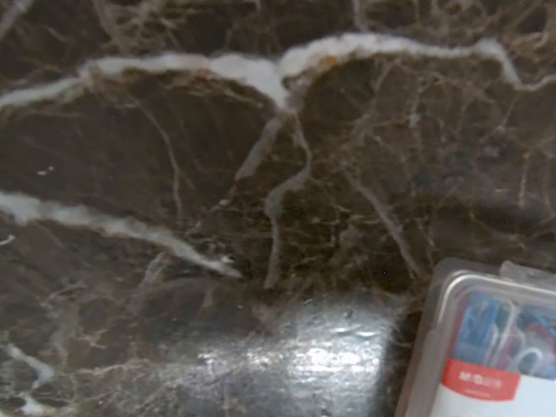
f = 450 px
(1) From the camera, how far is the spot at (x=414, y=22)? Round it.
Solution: 10 centimeters.
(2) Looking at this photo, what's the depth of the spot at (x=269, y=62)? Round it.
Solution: 11 centimeters.
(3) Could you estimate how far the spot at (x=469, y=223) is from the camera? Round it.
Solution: 11 centimeters.
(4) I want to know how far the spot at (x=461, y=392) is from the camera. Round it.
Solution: 10 centimeters.
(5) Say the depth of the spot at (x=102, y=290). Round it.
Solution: 12 centimeters.
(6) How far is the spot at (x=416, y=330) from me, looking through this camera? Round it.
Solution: 12 centimeters.
